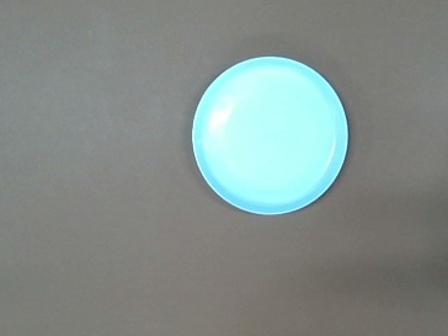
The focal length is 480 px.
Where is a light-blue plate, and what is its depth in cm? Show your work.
Position in the image: (268, 133)
Endpoints: (215, 80), (325, 190)
Size in pixels = √((325 − 215)² + (190 − 80)²) = 156 px
Actual size ≈ 18.7 cm
Distance from the camera = focal length × actual size / size in pixels = 480 × 18.7 / 156 = 57.5 cm
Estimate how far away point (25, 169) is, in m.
0.595
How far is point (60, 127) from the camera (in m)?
0.586
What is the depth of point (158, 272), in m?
0.618
